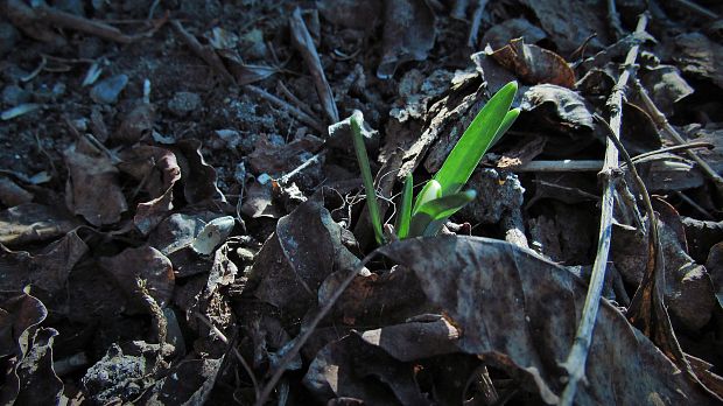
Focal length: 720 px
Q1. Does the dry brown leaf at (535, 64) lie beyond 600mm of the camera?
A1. no

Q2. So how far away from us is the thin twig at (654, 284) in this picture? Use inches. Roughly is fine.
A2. ~10in

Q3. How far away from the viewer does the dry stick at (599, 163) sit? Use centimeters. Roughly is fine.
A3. ~30cm

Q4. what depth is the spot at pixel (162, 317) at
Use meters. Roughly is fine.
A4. ~0.28m

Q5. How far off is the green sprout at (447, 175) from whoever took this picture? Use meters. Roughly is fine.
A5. ~0.27m

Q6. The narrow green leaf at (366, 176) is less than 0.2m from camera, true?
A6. no

